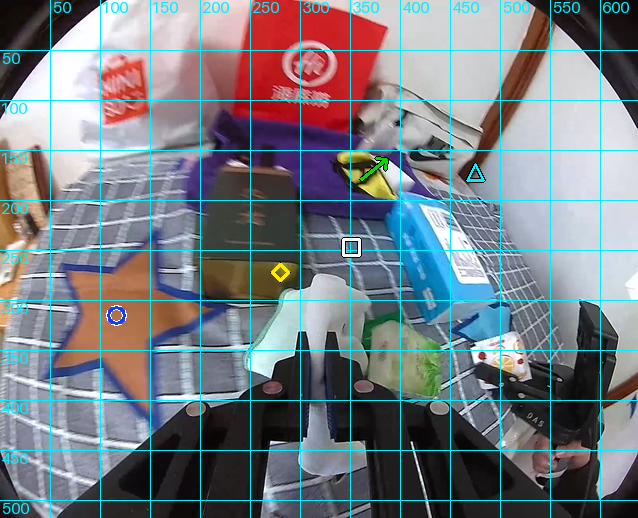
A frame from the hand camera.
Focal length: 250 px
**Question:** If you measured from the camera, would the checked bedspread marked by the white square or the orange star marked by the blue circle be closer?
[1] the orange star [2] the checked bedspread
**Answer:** 1

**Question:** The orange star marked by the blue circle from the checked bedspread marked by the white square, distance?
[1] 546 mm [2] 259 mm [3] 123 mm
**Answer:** 2

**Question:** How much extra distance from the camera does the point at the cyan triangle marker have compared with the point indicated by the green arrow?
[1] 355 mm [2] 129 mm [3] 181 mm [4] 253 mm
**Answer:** 4

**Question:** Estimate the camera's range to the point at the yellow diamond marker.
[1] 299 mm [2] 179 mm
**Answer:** 2

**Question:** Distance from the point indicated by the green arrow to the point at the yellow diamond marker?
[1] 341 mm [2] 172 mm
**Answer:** 1

